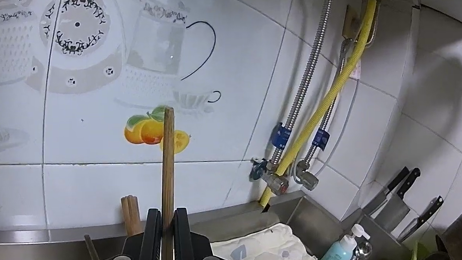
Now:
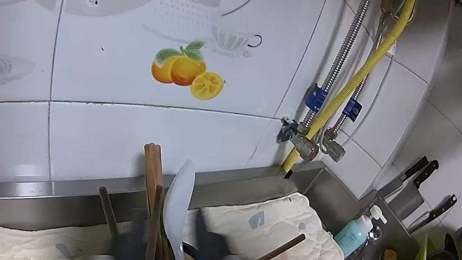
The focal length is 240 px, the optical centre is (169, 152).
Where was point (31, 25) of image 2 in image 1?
[23, 102]
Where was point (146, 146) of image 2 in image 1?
[123, 198]
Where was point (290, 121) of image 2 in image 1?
[259, 160]
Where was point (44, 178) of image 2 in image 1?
[42, 227]
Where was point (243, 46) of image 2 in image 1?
[203, 103]
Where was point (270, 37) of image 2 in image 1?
[229, 91]
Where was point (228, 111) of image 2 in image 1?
[197, 161]
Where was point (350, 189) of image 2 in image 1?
[331, 212]
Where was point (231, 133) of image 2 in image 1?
[203, 179]
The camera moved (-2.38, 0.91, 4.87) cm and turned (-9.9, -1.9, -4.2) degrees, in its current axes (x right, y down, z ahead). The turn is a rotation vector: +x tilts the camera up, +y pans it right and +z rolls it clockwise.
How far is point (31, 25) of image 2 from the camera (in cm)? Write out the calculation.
Match in image 1: (23, 102)
Lens distortion: too large to triangulate
Depth ≈ 15.9 cm
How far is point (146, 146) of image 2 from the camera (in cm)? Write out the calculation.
Match in image 1: (123, 198)
Lens distortion: small
Without the rotation = (123, 198) rotated by (9.9, 1.9, 4.2) degrees = (130, 153)
Parallax in x = 130 - 146 = -16 px
Pixels from centre = 130 - 169 = -39 px
Depth = (focal length × move right - pixels from centre × move ahead) / parallax = (240 × (-2.38) - (-39) × 4.87) / (-16) = (-571.2 - (-189.93)) / (-16) = -381.27 / (-16) = 23.8 cm
